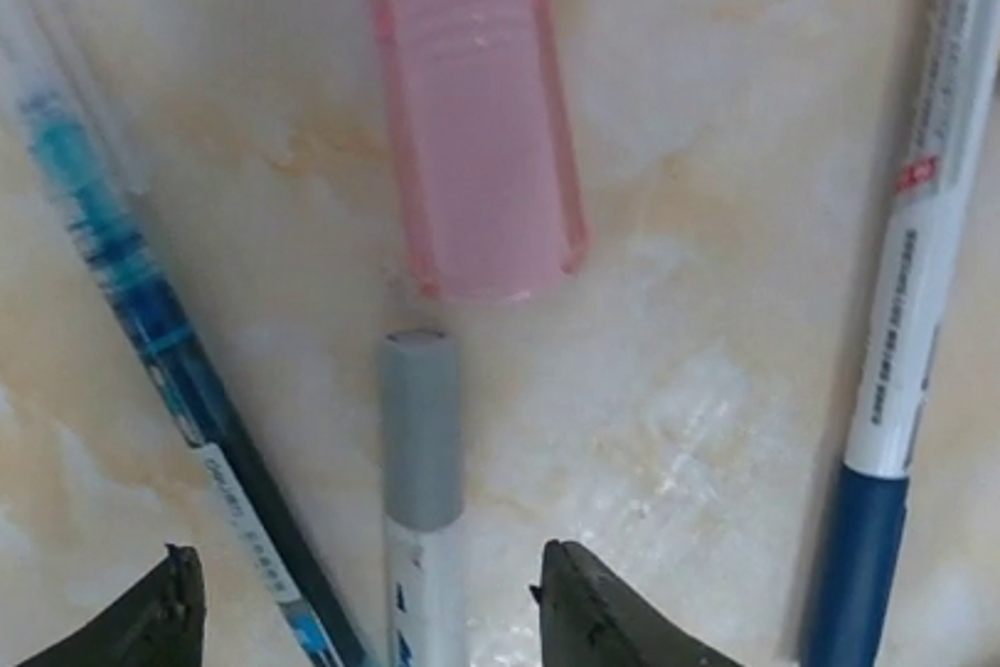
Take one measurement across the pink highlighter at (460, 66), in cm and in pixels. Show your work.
Physical span ≈ 2.4 cm
Opposite edges: (387, 77), (555, 53)
Span in the image = √((555 - 387)² + (77 - 53)²) = 170 px
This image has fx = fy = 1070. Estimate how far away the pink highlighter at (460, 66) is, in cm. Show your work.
Distance = focal length × physical span / span in the image = 1070 × 2.4 / 170 = 15.1 cm
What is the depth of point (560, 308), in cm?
17.1
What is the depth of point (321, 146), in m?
0.161
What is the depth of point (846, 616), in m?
0.179
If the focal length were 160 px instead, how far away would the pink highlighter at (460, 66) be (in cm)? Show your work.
Distance = focal length × physical span / span in the image = 160 × 2.4 / 170 = 2.3 cm
